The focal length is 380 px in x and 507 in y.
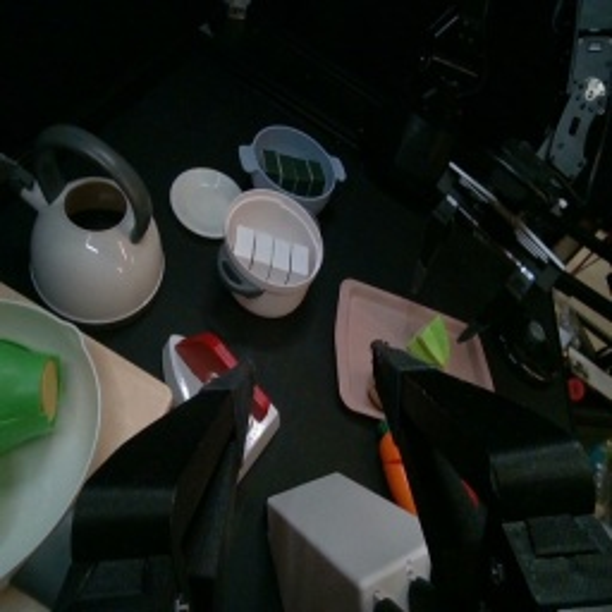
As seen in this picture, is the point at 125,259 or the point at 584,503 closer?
the point at 584,503

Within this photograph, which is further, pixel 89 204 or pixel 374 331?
pixel 374 331

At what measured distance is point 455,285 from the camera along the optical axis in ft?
1.86

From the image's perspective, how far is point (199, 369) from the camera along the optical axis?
32.7cm

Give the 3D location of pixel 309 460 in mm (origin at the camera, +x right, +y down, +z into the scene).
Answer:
(2, 109, 360)

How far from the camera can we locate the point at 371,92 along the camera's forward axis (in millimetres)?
751

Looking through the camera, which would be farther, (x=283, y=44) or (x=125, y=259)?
(x=283, y=44)

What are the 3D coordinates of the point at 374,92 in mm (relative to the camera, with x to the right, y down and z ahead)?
(135, -328, 753)

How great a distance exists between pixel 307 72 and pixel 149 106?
0.32 m

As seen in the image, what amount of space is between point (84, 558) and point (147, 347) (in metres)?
0.31

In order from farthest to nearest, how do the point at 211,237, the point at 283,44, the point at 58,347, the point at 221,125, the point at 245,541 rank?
1. the point at 283,44
2. the point at 221,125
3. the point at 211,237
4. the point at 245,541
5. the point at 58,347

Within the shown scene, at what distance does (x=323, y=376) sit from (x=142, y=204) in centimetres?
22.0

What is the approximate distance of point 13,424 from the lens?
0.703ft

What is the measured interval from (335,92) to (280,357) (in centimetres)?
47.8

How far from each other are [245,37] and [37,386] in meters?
0.66

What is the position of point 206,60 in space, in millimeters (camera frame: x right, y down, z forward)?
(-168, -310, 621)

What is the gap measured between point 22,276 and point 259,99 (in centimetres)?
40.3

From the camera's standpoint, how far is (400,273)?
52.8cm

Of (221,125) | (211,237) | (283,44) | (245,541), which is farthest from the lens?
(283,44)

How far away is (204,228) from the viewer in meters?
0.45

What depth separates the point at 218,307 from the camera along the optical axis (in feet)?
1.33

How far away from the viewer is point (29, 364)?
0.22 m

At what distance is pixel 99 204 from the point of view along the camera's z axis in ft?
1.20
